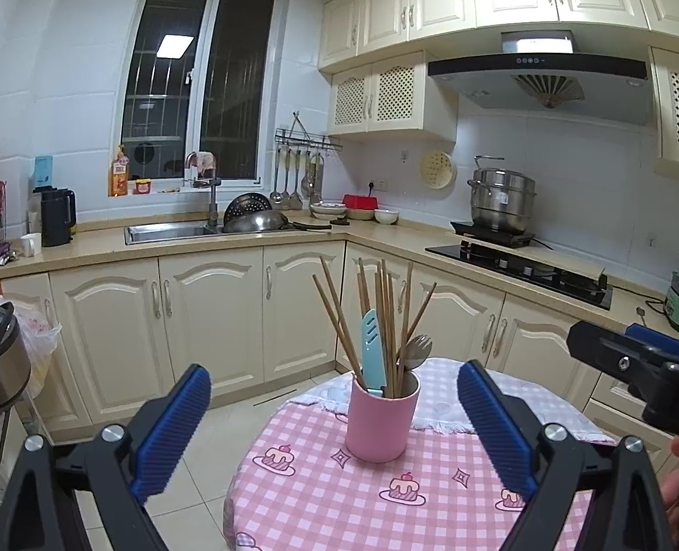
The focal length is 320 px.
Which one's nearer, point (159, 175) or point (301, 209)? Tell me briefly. Point (159, 175) is the nearer one.
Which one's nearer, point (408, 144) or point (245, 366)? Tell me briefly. Point (245, 366) is the nearer one.
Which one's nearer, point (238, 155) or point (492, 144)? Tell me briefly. Point (492, 144) is the nearer one.
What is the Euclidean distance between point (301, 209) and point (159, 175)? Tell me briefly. Approximately 0.90 metres.
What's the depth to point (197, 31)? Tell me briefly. Close to 1.28 metres.
